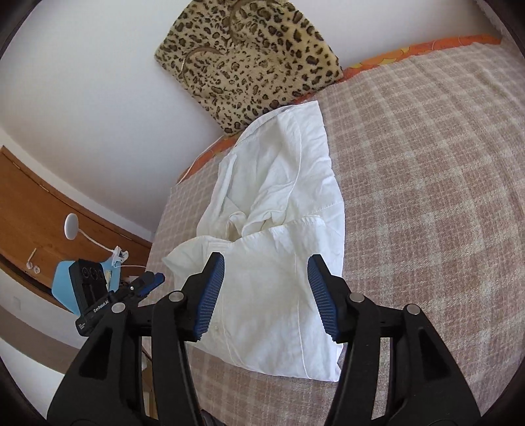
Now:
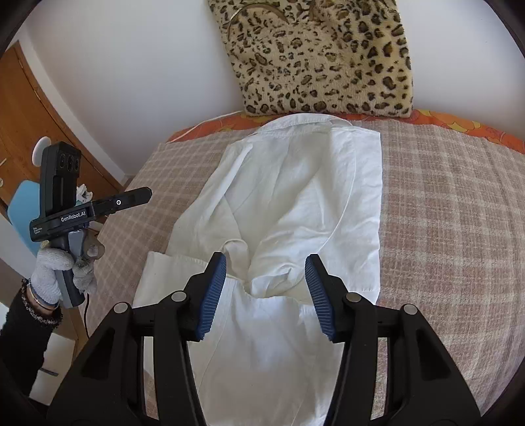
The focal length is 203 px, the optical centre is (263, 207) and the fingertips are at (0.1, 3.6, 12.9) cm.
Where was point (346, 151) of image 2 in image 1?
[291, 125]
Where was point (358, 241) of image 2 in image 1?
[315, 177]
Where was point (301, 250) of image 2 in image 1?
[277, 201]
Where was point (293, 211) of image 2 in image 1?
[266, 179]
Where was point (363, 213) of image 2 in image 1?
[313, 158]
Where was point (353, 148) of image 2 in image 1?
[295, 121]
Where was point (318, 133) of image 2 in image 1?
[276, 124]
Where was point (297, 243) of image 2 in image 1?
[271, 196]
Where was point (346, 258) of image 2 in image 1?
[309, 191]
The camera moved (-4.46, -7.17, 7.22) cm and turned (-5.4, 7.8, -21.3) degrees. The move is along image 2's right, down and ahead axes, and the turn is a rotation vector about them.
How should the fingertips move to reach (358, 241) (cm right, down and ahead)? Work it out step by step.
In image 1: (315, 177)
Lens distortion: small
Corrected for the turn = (315, 177) rotated by (5.4, -7.8, 21.3) degrees = (298, 174)
Shift in y = 174 - 241 = -67 px
Pixels from centre = 174 - 207 = -33 px
Depth = (focal length * move down - pixels from centre * move ahead) / shift = (203 * (-7.17) - (-33) * 7.22) / (-67) = (-1455.51 - (-238.26)) / (-67) = -1217.25 / (-67) = 18.2 cm
Right of the camera: about 9.3 cm
Down from the camera: about 3.3 cm
From the fingertips = (right, down, depth) - fingertips = (9.3, 3.3, 18.2) - (0.1, 3.6, 12.9) = (9.2, -0.3, 5.3) cm
Between the fingers? no
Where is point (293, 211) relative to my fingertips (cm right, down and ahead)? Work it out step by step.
In image 1: (266, 179)
Lens distortion: small
Corrected for the turn = (266, 179) rotated by (5.4, -7.8, 21.3) degrees = (252, 157)
Shift in y = 157 - 211 = -54 px
Pixels from centre = 157 - 207 = -50 px
Depth = (focal length * move down - pixels from centre * move ahead) / shift = (203 * (-7.17) - (-50) * 7.22) / (-54) = (-1455.51 - (-361)) / (-54) = -1094.51 / (-54) = 20.3 cm
Right of the camera = (x - centre x) * depth / focal length = (293 - 263) * 20.3 / 203 = 3.0 cm
Down from the camera = (y - centre y) * depth / focal length = (211 - 207) * 20.3 / 203 = 0.4 cm
From the fingertips = (right, down, depth) - fingertips = (3.0, 0.4, 20.3) - (0.1, 3.6, 12.9) = (2.9, -3.2, 7.4) cm
Between the fingers? no
